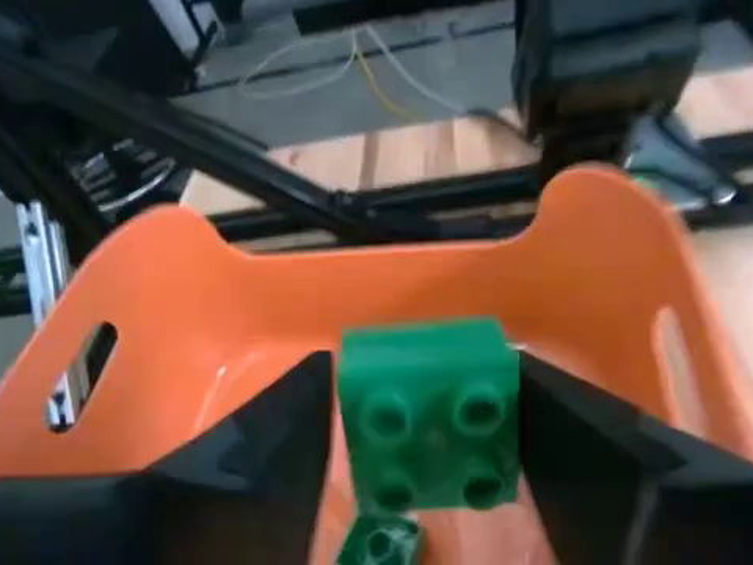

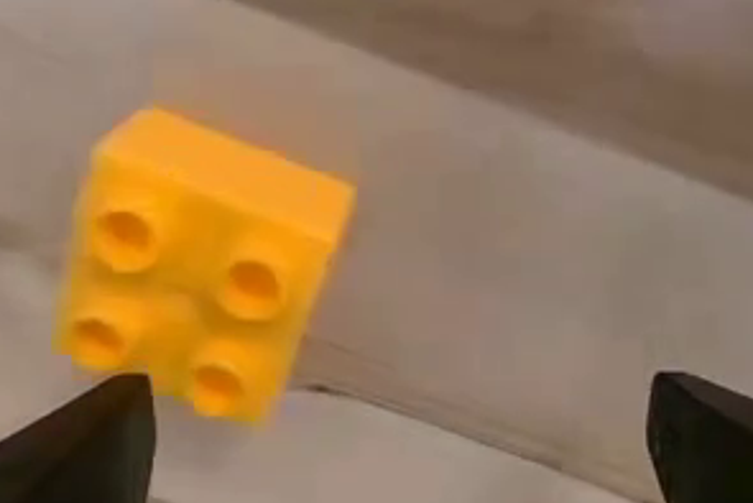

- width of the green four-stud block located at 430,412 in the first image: 3 centimeters
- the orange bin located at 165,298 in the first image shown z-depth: 29 centimeters
